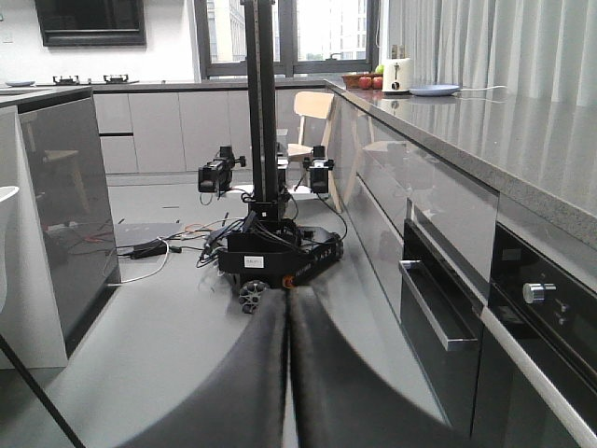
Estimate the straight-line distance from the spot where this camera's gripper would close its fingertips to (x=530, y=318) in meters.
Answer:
0.749

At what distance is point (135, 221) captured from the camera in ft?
10.316

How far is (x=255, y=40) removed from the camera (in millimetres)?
1938

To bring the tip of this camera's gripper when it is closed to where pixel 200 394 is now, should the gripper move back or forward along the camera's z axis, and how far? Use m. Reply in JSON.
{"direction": "back", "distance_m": 0.049}

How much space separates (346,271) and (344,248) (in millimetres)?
279

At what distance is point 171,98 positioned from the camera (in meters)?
3.918

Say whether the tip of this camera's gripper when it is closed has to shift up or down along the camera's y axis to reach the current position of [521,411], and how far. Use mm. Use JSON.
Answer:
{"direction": "down", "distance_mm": 329}

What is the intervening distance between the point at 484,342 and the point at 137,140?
361.3 centimetres

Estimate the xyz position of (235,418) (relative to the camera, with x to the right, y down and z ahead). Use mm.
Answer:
(-7, 30, 64)

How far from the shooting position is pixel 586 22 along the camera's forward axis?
5.166 feet

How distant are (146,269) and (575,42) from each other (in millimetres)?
2096

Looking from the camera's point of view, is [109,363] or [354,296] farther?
[354,296]

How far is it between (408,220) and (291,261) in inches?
25.42

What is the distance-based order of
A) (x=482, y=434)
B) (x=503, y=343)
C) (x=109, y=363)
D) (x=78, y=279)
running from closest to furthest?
(x=503, y=343)
(x=482, y=434)
(x=109, y=363)
(x=78, y=279)

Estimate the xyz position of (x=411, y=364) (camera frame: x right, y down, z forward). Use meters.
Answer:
(0.411, 0.533, 1.538)

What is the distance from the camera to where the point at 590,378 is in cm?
59.9

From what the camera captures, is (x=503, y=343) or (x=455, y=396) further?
(x=455, y=396)

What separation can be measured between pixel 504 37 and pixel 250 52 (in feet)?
3.852

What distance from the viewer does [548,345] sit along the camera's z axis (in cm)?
69.5

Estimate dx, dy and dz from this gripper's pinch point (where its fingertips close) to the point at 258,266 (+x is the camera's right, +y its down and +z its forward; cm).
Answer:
(-12.2, 23.3, 180.8)

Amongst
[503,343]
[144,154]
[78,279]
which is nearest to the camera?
[503,343]

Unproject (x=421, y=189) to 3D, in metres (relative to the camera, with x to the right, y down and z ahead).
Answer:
(0.375, -0.041, 1.299)

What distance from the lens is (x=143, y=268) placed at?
2403 mm

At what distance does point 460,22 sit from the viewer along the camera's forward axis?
8.589 ft

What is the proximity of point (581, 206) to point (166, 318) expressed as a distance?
1.660 meters

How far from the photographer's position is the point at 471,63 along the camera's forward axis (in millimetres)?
2480

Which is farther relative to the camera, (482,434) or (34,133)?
(34,133)
